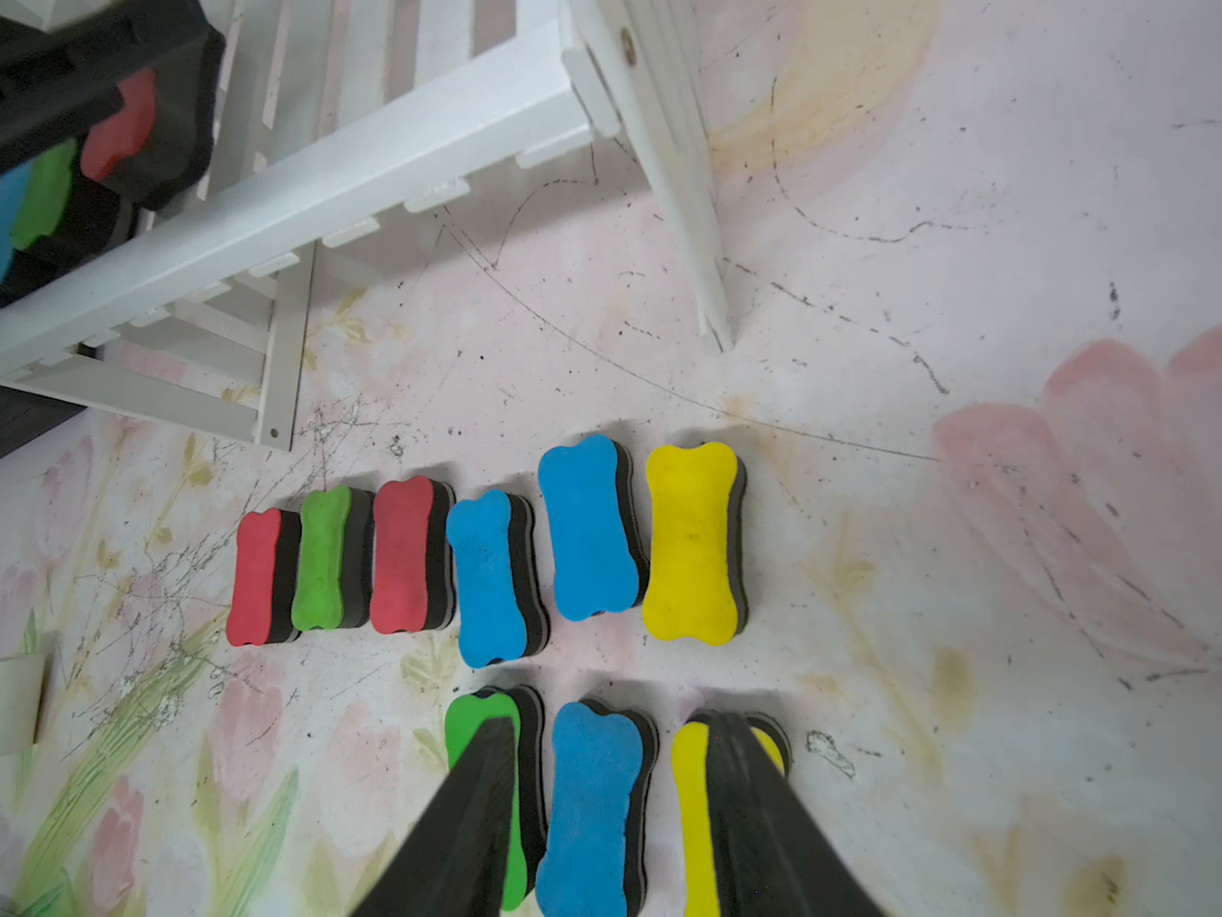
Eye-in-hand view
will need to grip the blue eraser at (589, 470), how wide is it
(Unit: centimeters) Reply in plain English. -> About 3.7 centimeters, judging by the image.
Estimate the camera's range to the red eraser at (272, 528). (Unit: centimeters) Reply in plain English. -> Around 29.6 centimeters.
